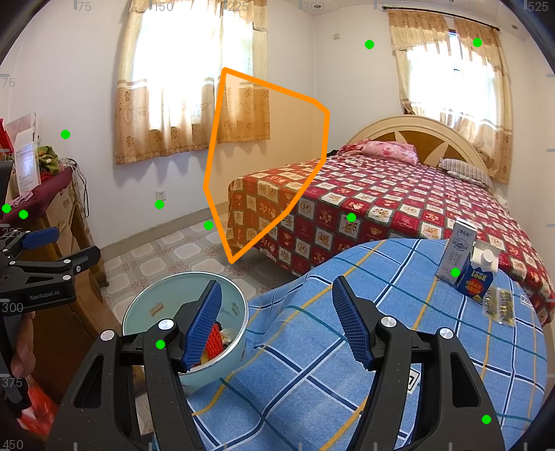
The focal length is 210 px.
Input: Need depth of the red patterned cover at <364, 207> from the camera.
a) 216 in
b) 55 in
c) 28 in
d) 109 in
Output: c
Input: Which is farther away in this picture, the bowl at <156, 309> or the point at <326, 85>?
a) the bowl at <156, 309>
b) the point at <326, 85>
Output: b
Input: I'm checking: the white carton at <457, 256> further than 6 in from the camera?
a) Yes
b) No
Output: a
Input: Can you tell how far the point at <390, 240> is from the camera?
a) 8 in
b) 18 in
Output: b
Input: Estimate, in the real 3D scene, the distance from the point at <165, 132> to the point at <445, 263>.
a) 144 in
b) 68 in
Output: b
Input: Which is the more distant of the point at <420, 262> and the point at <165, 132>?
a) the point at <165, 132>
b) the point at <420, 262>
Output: a
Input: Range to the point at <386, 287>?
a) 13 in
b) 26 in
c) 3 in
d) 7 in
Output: a
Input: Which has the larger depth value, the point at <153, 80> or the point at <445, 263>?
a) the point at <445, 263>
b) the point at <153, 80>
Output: b
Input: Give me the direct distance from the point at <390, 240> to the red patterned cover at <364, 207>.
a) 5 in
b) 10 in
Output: b
